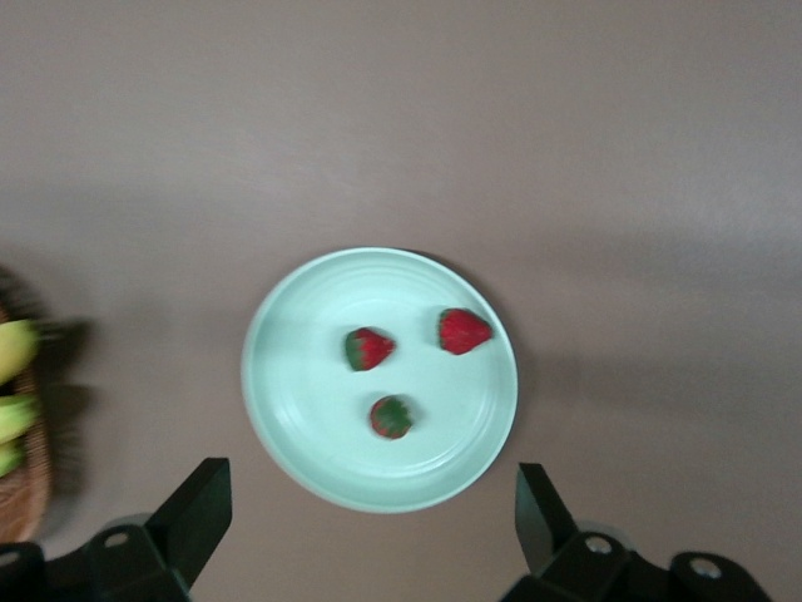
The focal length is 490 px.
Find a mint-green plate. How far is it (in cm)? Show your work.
Position in the image: (307, 401)
Edges: (281, 282), (476, 477)
Size in the image = √((476 - 281)² + (477 - 282)²) = 276 px
Physical size ≈ 19.9 cm
Depth = focal length · physical size / size in the image = 490 · 19.9 / 276 = 35.3 cm
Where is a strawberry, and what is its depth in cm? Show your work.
Position in the image: (464, 331)
Edges: (439, 331), (491, 331)
Size in the image = 491 - 439 = 52 px
Physical size ≈ 3.6 cm
Depth = focal length · physical size / size in the image = 490 · 3.6 / 52 = 33.9 cm
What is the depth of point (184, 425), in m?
0.407
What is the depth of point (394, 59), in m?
0.328
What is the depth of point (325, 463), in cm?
38.2
